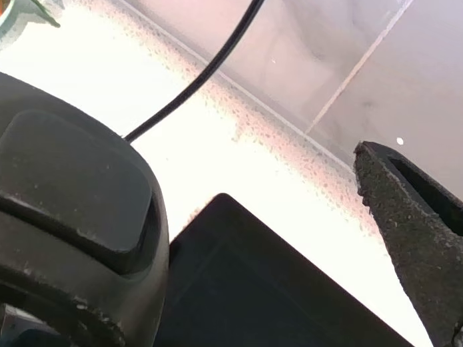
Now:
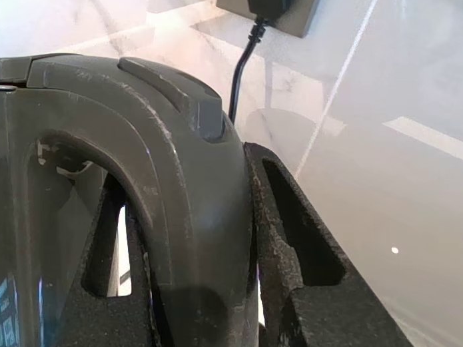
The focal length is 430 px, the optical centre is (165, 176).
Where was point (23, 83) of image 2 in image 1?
moved
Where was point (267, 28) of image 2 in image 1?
out of view
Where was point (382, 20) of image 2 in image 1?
out of view
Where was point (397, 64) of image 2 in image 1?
out of view
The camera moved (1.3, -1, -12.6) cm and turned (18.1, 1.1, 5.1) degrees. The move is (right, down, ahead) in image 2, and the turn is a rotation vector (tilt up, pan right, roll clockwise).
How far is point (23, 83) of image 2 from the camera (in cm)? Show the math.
Same point in image 1: it moved, so can't triangulate
Estimated depth: about 11.7 cm
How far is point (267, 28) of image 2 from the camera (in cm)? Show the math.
Same point in image 1: out of view, so can't triangulate
Estimated depth: about 35.1 cm
